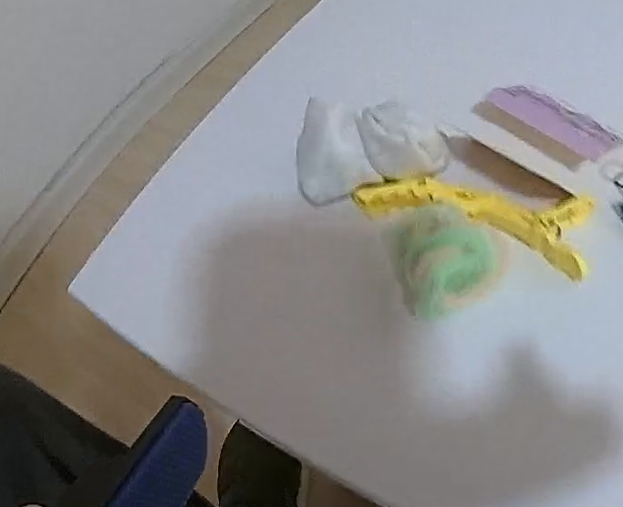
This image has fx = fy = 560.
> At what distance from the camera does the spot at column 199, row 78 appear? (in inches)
48.8 inches.
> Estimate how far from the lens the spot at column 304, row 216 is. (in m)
0.264 metres.
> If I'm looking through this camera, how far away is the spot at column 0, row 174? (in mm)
996 millimetres.
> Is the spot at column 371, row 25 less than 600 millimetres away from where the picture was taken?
Yes.
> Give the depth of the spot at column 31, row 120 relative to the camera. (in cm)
100.9 centimetres.
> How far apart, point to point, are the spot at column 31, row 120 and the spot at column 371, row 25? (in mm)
916 millimetres.
